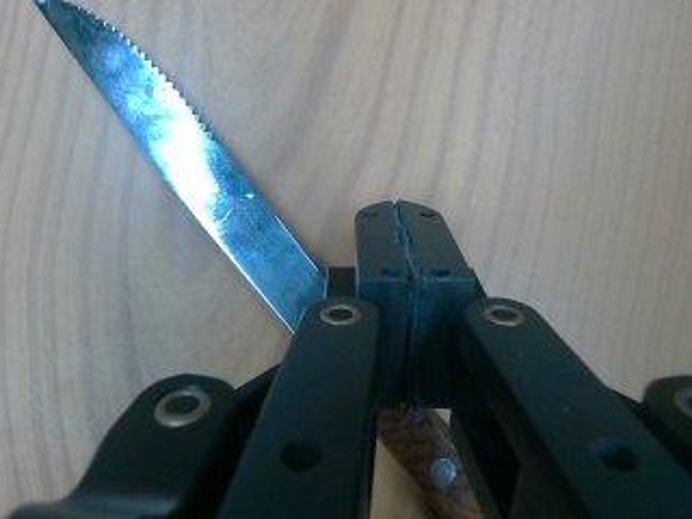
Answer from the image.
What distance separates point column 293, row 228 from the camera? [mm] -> It's roughly 113 mm from the lens.
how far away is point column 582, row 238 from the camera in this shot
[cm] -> 11.2 cm, roughly.
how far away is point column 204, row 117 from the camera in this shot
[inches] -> Point column 204, row 117 sits about 4.5 in away.
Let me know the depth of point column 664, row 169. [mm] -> The camera is 112 mm from point column 664, row 169.
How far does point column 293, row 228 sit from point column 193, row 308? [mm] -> Just about 31 mm.
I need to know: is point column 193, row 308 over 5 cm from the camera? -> Yes.
